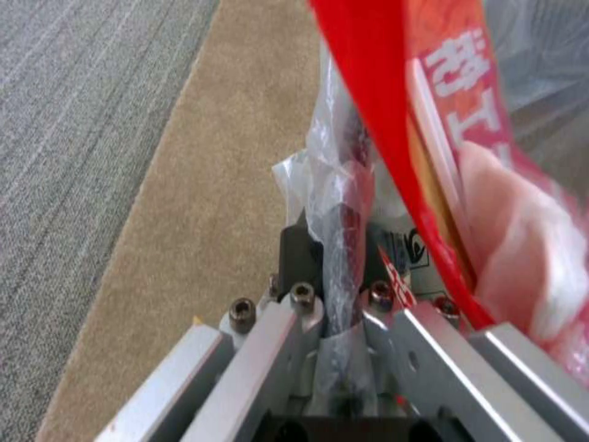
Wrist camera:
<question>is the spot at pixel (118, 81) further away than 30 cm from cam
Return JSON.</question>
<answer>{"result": true}</answer>
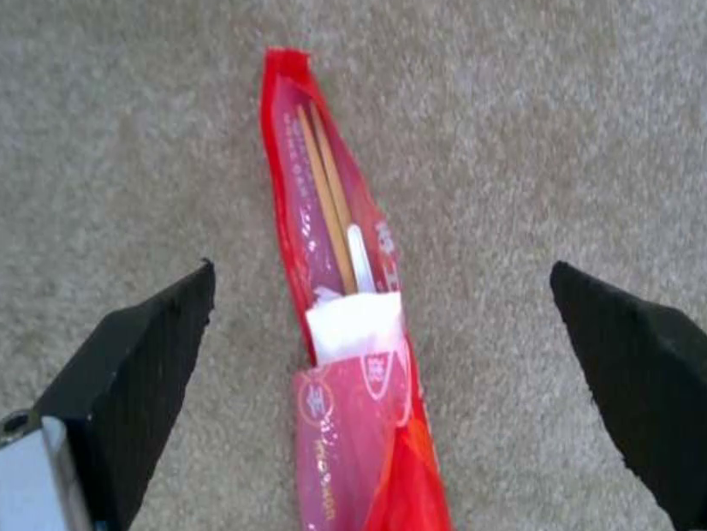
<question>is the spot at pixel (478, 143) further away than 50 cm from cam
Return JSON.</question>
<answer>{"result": false}</answer>
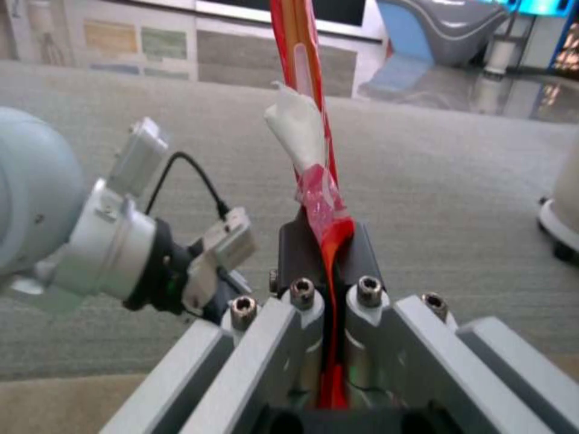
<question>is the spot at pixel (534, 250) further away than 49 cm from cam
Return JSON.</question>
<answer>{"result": true}</answer>
